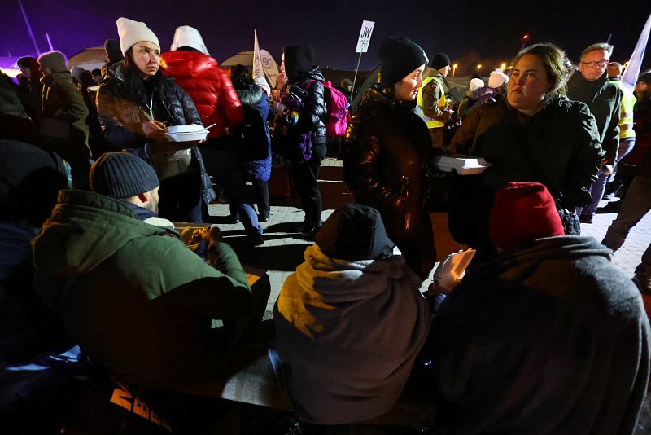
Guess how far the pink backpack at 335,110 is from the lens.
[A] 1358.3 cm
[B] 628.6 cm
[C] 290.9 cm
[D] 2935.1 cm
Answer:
C
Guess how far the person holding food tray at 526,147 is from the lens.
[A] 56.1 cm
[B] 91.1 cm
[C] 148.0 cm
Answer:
C
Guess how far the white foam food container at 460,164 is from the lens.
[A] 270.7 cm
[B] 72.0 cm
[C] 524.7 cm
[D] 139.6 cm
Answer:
D
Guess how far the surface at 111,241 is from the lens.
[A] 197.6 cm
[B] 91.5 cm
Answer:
B
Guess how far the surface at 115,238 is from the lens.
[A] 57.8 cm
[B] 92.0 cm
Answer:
B
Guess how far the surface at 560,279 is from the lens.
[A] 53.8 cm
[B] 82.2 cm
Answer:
B
